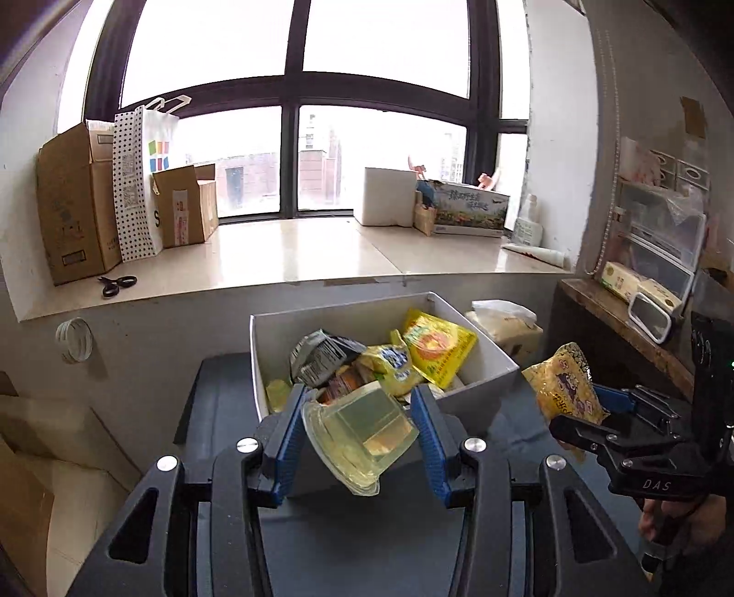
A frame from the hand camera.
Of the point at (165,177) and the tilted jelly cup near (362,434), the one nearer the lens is the tilted jelly cup near (362,434).
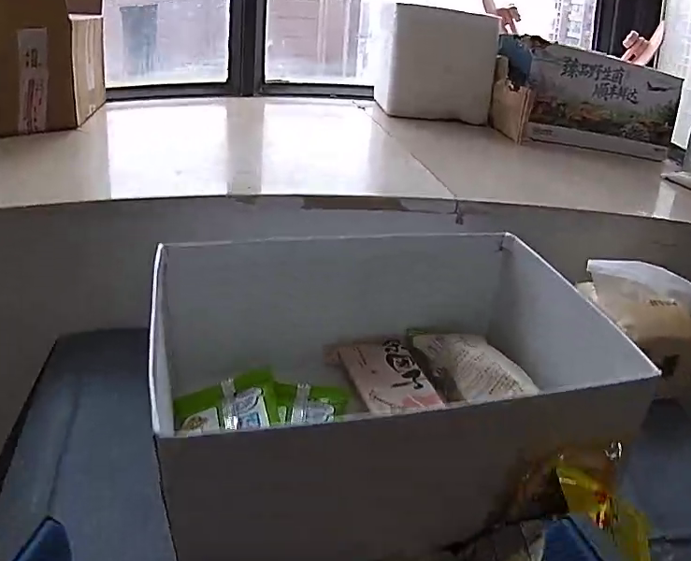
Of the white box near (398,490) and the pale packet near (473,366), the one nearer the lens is the white box.
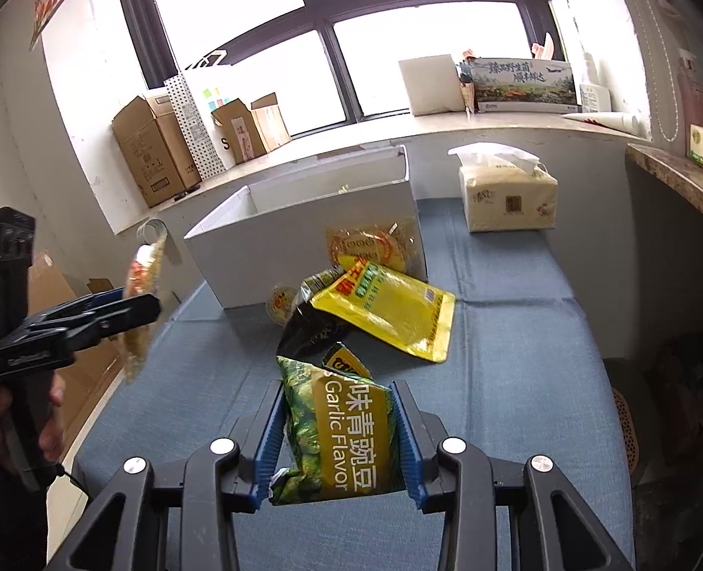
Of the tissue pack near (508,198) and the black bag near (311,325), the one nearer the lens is the black bag.
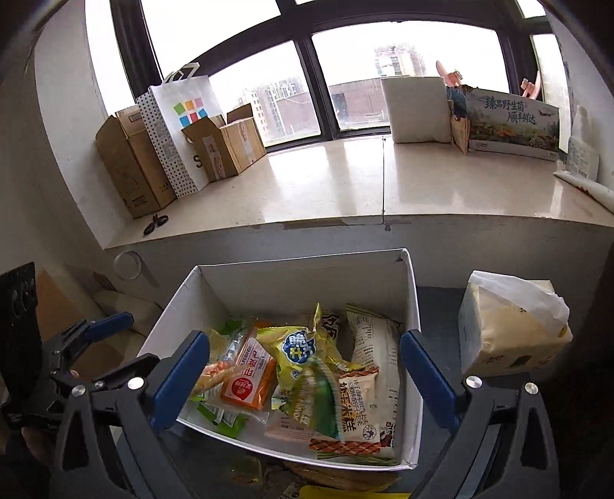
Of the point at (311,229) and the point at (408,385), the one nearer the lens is the point at (408,385).
